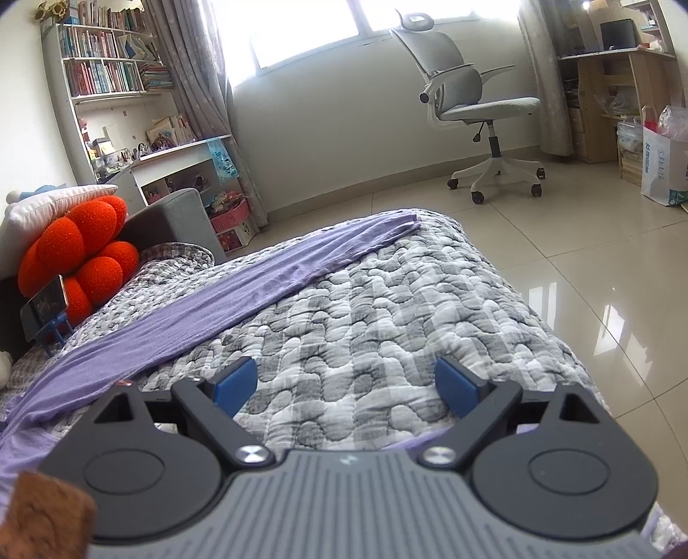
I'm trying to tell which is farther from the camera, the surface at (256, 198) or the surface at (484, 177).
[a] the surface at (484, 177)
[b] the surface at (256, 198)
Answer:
b
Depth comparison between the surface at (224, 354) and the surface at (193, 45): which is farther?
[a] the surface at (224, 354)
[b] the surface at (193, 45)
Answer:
b
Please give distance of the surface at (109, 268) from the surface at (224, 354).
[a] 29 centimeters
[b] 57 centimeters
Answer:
b
